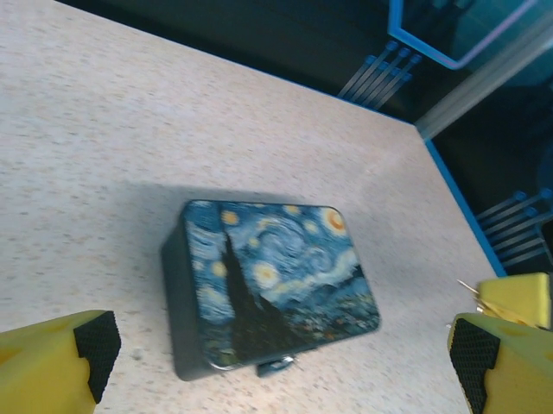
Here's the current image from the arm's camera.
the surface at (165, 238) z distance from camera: 0.321 metres.
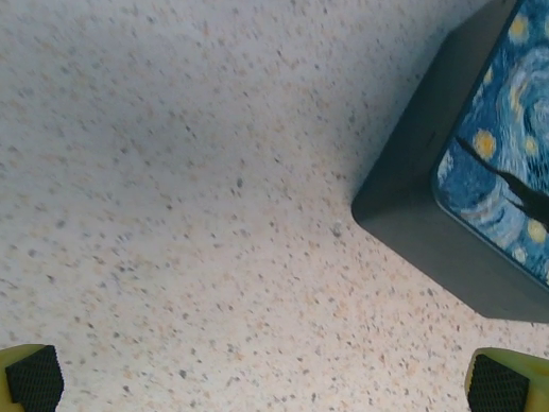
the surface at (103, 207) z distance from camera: 0.207 metres.
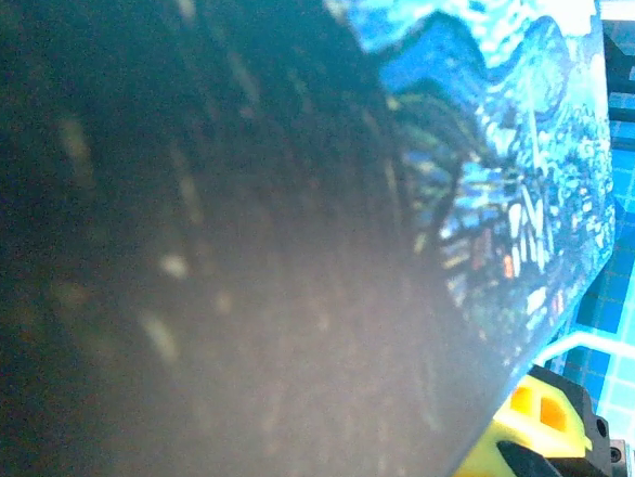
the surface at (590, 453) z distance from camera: 0.134 metres.
